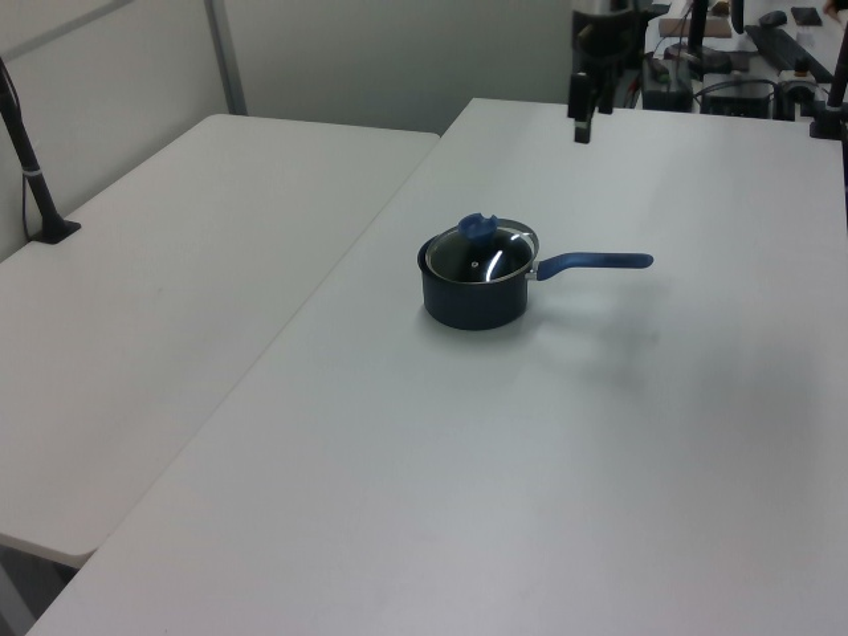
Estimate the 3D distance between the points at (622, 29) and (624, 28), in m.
0.004
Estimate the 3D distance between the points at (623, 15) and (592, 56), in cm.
6.1
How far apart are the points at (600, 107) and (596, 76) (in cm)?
11.7
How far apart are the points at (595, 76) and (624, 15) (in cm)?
8.0
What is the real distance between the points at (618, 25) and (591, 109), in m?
0.107
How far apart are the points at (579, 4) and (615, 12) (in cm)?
4.5
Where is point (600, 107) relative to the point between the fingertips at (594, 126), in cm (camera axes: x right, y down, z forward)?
1.5, -3.2, 2.6
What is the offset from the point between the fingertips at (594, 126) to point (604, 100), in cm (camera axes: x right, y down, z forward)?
1.8, -4.1, 1.5
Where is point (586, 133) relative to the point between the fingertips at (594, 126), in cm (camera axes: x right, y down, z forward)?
-2.0, 1.9, -4.5
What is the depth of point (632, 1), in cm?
98.0
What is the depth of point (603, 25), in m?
0.995
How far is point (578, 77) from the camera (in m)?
1.018
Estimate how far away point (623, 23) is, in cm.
99.9
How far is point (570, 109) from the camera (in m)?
1.043
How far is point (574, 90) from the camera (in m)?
1.028
